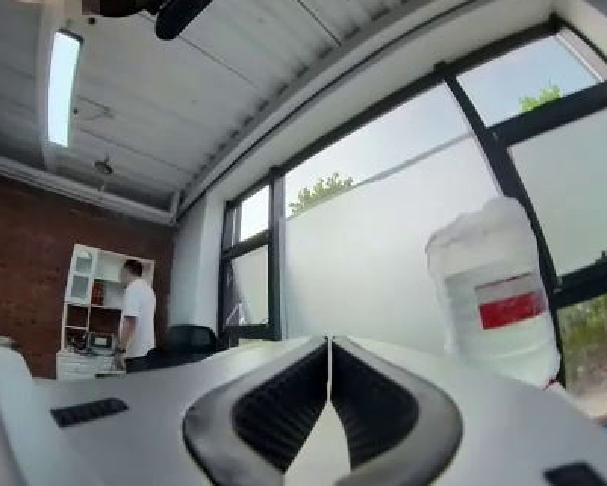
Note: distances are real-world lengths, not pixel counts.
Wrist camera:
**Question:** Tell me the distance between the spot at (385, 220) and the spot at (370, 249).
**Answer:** 0.20 m

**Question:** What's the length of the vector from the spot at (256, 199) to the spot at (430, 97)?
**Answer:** 1.93 m

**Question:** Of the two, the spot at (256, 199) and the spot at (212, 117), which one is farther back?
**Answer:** the spot at (256, 199)

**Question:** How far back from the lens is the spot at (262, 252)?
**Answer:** 2.21 m

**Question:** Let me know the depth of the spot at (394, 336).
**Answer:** 1.18 m

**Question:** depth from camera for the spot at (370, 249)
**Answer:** 1.39 m

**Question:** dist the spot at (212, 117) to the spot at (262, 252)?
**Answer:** 1.37 m

